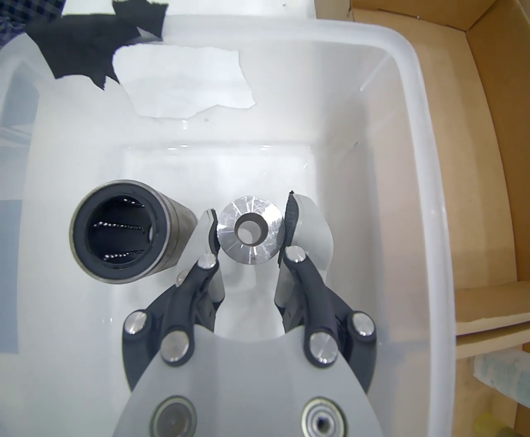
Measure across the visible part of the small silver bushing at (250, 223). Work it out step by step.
Actual span ≈ 3.9 cm
Edge pixels: (250, 195), (250, 264)
Apparent span = 264 − 195 = 69 px
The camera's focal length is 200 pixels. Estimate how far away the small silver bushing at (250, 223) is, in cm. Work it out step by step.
Depth = focal length × actual span / apparent span = 200 × 3.9 / 69 = 11.3 cm
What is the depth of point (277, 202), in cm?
17.1
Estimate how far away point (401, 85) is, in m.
0.085
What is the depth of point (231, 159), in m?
0.175
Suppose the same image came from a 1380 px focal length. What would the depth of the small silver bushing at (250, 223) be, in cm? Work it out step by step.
Depth = focal length × actual span / apparent span = 1380 × 3.9 / 69 = 78.0 cm
